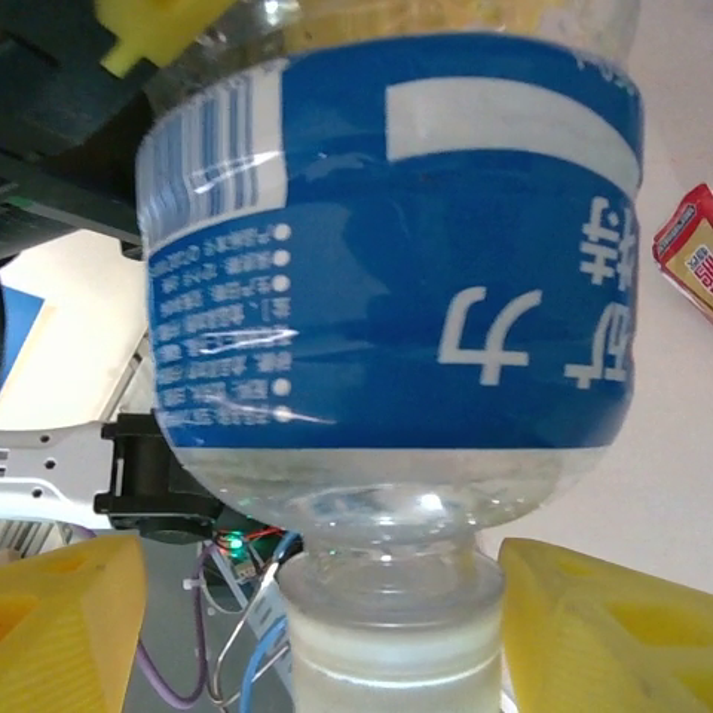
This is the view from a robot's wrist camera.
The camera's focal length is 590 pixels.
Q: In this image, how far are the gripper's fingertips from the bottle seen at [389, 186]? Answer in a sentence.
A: The bottle seen at [389, 186] is located 63 millimetres from the end effector's fingertips.
